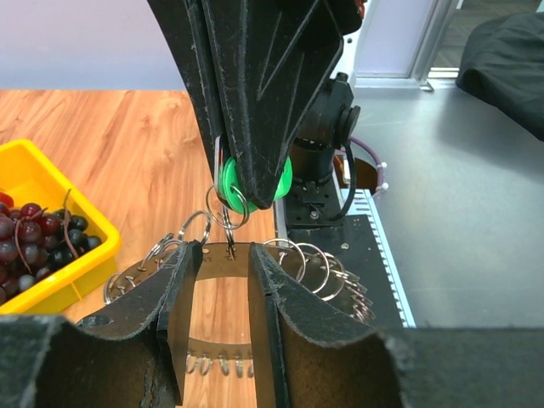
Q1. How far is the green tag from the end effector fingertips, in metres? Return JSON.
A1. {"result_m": 0.04}

